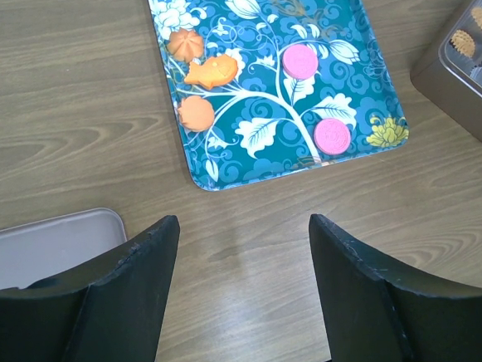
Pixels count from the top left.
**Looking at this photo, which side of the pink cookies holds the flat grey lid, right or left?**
Left.

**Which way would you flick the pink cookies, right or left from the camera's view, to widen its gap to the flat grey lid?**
Right.

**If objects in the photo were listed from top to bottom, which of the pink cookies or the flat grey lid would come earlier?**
The pink cookies.

